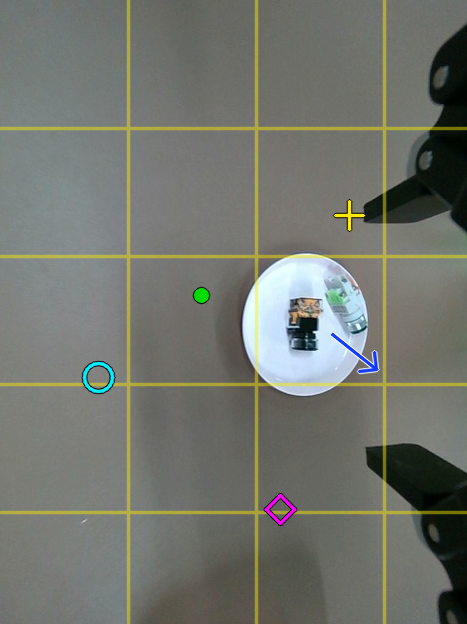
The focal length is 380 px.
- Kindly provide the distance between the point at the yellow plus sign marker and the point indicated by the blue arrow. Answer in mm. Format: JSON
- {"estimate_mm": 225}
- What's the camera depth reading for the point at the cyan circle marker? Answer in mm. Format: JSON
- {"estimate_mm": 421}
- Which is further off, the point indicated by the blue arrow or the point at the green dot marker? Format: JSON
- {"estimate": "point indicated by the blue arrow"}
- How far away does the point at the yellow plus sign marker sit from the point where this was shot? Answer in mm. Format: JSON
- {"estimate_mm": 529}
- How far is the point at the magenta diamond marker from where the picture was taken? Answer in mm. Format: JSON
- {"estimate_mm": 499}
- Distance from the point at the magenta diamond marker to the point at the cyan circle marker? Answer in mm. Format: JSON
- {"estimate_mm": 296}
